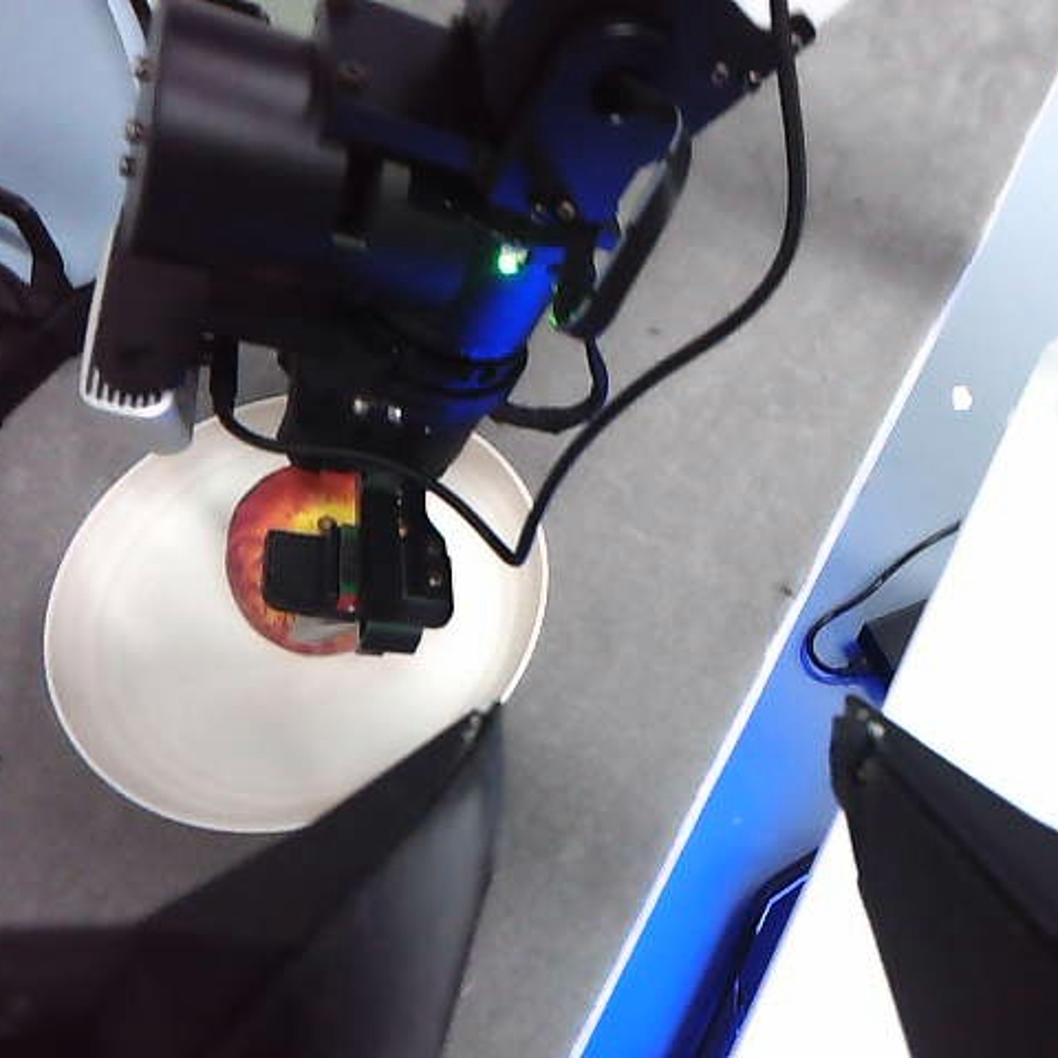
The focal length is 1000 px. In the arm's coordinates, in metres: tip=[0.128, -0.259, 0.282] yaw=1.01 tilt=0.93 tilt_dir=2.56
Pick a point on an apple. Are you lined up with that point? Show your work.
Apple: at (252, 538)
Where the gripper would land, going straight down: (656, 1011)
Offset right in the image ≈ -0.147 m
Offset up in the image ≈ 0.144 m
Image right, in the arm's axes = (cos(yaw), sin(yaw)) = (cos(1.01), sin(1.01)) = (0.532, 0.847)
Image up, in the arm's axes = (-sin(yaw), cos(yaw)) = (-0.847, 0.532)
Move = offset right × image right + offset up × image up = -0.147 × (0.532, 0.847) + 0.144 × (-0.847, 0.532) = (-0.200, -0.048) m
New position = tip + move = (0.128, -0.259) + (-0.200, -0.048) = (-0.072, -0.307) m
Distance to move = √((-0.200)² + (-0.048)²) = 0.206 m
Lined up (within 0.02 m)? 0.206 ≥ 0.02, so no
